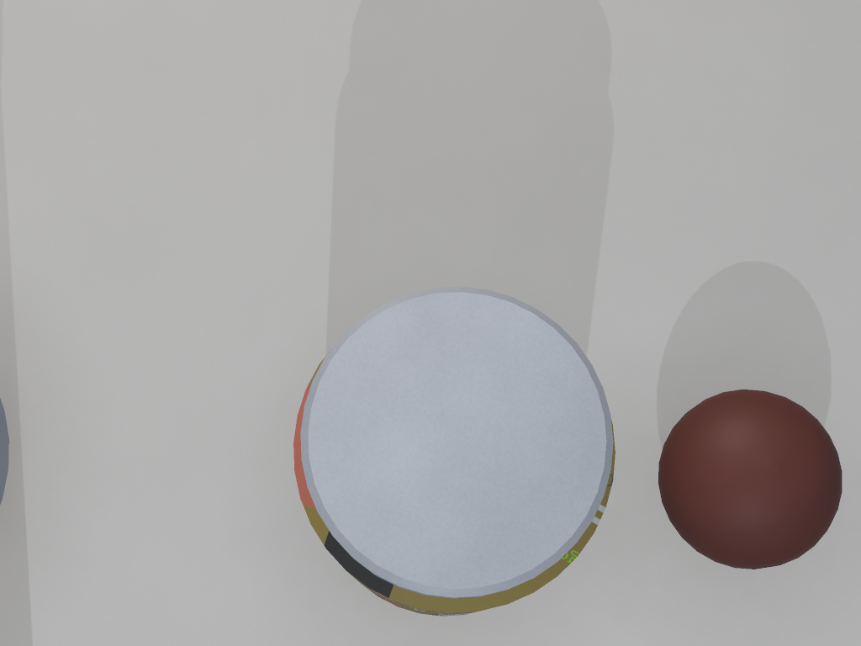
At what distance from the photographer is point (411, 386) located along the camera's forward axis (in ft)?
1.023

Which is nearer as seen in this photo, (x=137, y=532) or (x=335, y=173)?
(x=137, y=532)

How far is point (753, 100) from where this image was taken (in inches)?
18.13

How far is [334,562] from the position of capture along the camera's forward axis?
419mm

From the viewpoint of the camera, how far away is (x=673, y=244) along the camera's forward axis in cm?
44.7

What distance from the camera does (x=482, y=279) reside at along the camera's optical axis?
1.453ft

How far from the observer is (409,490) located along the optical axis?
306 millimetres

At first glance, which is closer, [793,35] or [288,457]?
[288,457]

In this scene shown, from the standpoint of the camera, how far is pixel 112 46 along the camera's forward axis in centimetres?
46.2

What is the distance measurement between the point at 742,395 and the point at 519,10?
0.172 meters

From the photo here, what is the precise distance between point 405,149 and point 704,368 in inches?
5.20

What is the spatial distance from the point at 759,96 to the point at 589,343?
0.375 feet

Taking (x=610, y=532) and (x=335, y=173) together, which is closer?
(x=610, y=532)

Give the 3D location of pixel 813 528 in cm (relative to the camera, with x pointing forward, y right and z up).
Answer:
(37.8, 11.6, -6.2)

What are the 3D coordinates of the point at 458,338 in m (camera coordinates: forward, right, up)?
(0.315, 0.007, -0.004)

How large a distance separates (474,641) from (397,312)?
0.147 metres

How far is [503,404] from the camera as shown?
31.1 centimetres
